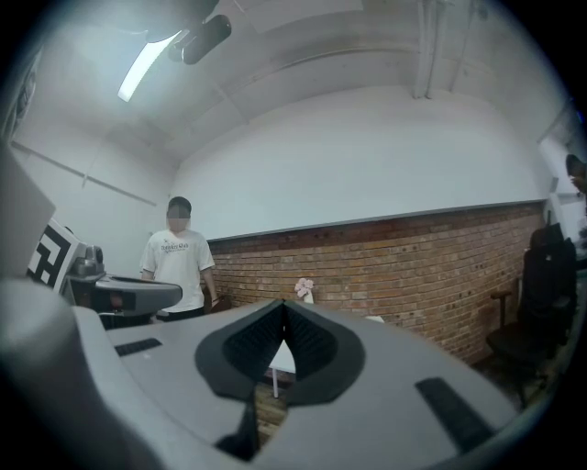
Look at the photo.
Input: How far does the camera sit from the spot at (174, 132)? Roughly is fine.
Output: 159 cm or so.
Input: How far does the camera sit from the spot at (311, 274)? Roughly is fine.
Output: 102 cm or so.
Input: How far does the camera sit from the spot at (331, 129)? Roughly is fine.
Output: 107 cm or so.
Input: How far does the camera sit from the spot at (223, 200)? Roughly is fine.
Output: 135 cm or so.
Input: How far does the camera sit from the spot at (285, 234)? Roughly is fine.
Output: 117 cm or so.
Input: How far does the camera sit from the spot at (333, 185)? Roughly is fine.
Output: 96 cm or so.
